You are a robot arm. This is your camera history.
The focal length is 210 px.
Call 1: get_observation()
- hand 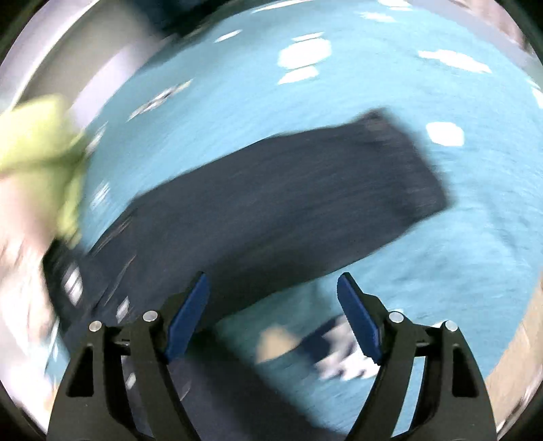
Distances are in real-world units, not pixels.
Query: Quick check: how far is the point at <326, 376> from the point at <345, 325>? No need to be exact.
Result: roughly 5 cm
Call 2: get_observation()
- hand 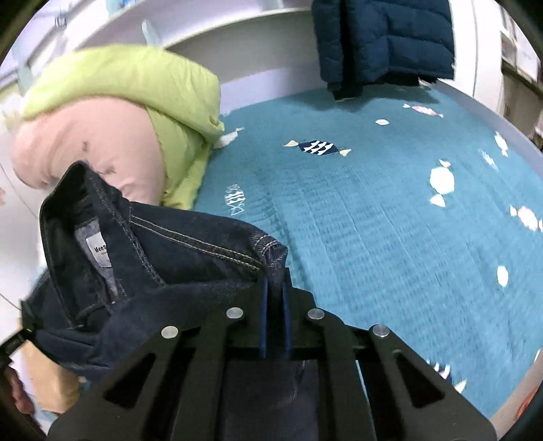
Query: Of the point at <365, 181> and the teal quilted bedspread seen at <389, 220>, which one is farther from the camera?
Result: the point at <365, 181>
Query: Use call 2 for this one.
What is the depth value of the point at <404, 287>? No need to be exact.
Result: roughly 28 cm
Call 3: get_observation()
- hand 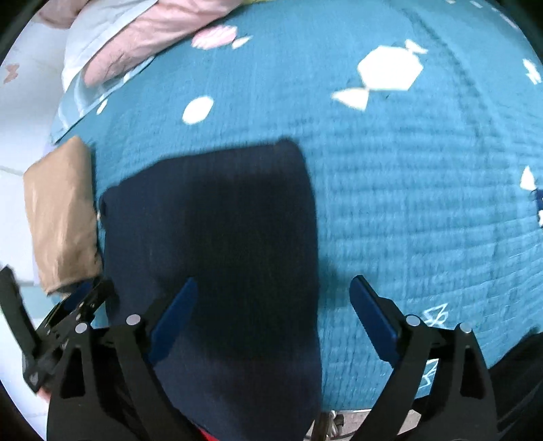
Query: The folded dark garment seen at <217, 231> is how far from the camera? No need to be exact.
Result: roughly 16 cm
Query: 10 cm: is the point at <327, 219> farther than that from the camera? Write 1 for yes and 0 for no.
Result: 1
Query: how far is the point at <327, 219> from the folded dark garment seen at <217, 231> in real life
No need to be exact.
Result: roughly 8 cm
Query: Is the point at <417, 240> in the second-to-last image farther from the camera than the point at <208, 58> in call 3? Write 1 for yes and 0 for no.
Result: 1
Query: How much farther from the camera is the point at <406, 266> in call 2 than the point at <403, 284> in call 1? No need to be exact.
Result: 15 cm
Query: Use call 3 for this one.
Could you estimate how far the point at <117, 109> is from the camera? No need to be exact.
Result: roughly 26 cm
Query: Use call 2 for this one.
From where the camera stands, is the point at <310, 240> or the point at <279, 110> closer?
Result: the point at <310, 240>
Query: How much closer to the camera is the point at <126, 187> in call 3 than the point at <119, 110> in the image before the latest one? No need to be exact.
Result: 9 cm
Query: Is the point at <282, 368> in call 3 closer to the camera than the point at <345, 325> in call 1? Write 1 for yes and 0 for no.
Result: 1
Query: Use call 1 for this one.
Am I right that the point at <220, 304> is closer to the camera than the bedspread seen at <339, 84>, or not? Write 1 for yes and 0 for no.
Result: 1
